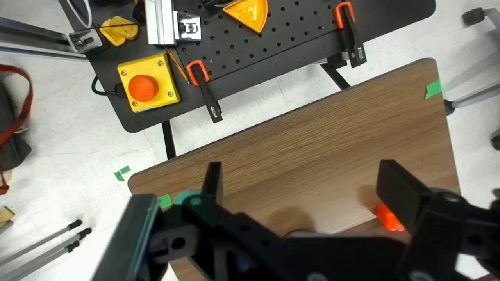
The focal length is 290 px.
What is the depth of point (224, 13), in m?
0.464
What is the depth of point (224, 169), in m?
0.559
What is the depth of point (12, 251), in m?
1.251
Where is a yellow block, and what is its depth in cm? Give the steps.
Position in the image: (151, 66)
Endpoints: (140, 58), (156, 107)
Apparent size = sqrt((156 - 140)^2 + (107 - 58)^2) = 52 px
Real size: about 7.5 cm
Depth = focal length * real size / apparent size = 290 * 7.5 / 52 = 41.8 cm
